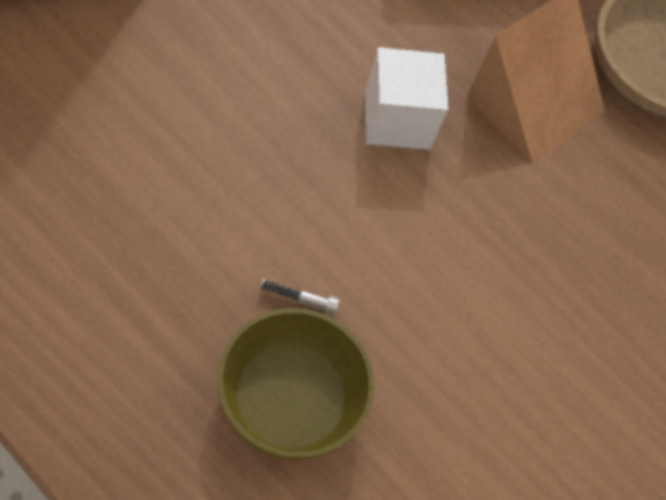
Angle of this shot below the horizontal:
60°
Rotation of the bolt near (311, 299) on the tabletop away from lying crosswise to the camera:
16°
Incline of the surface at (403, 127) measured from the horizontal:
90°
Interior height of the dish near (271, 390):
0.020 metres
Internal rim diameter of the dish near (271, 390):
0.061 metres
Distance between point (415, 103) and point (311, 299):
0.108 metres
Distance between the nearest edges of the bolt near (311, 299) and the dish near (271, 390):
0.014 metres
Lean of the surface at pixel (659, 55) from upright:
90°
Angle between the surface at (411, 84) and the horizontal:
0°
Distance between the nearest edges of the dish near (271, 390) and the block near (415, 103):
0.109 metres
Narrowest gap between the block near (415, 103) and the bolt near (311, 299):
0.091 metres
